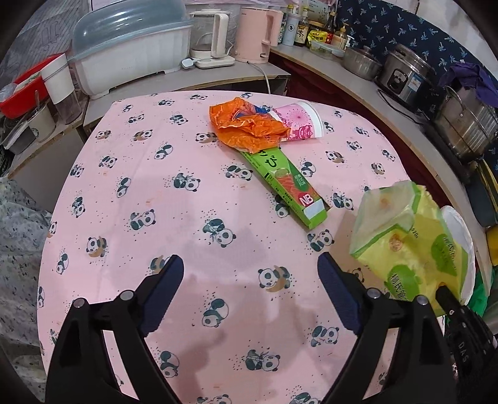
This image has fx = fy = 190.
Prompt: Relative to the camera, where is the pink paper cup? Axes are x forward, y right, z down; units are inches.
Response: (11.3, 3.3, -5.2)

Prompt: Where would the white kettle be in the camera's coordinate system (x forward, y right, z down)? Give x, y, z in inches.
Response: (19.5, -5.2, -22.7)

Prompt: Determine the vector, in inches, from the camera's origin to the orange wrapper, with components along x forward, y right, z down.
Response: (9.5, -0.2, -4.1)

